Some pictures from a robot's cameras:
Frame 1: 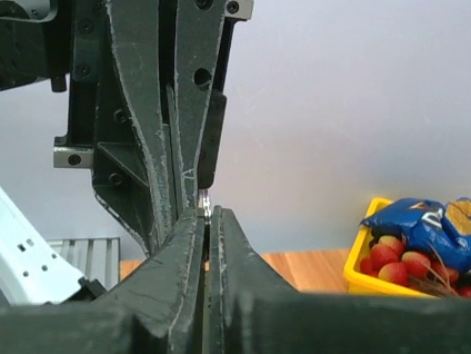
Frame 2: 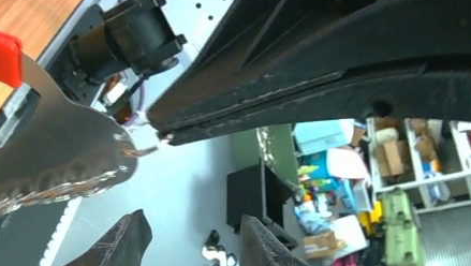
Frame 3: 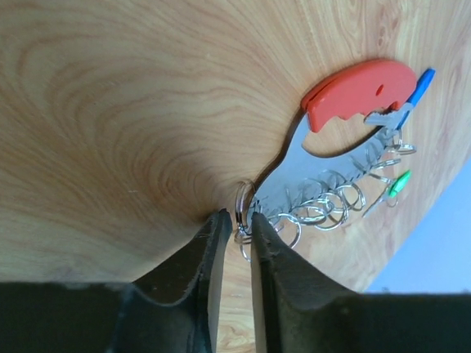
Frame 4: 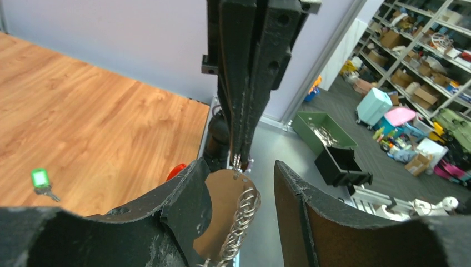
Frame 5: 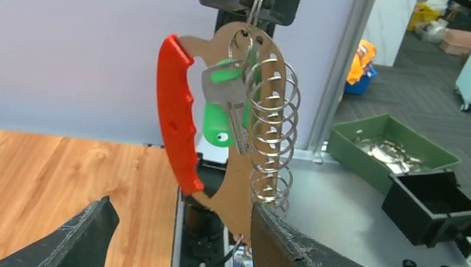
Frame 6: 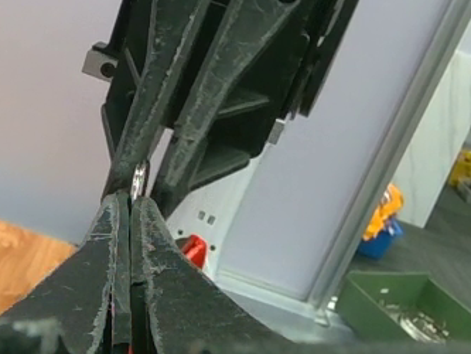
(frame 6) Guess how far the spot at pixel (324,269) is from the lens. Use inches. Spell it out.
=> Thirty-eight inches
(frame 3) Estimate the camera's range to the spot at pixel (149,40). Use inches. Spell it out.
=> Three inches
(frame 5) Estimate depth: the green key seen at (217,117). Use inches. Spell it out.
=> Eight inches
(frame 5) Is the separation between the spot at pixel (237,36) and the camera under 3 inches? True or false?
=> False
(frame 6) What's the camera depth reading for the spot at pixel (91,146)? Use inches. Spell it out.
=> Thirty-five inches
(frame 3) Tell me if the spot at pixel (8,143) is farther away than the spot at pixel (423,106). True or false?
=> False
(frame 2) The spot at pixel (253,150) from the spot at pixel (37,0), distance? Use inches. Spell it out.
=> Eighteen inches
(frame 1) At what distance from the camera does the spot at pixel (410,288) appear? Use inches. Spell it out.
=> Twenty-seven inches
